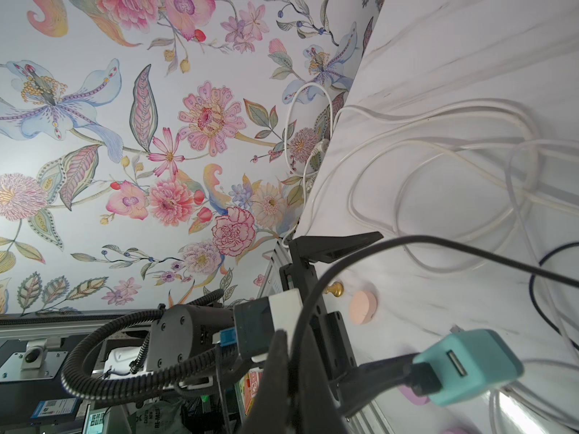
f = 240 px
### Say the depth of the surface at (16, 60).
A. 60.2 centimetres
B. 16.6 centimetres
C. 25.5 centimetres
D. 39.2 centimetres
D.

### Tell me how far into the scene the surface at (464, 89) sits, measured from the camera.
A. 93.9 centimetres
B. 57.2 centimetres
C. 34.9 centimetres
C.

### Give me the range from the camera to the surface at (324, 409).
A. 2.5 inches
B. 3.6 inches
A.

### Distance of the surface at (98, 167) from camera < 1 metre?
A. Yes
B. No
A.

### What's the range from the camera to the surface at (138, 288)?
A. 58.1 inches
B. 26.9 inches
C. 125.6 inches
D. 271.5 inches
B.

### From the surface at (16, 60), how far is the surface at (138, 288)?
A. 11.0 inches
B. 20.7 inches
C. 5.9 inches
B.

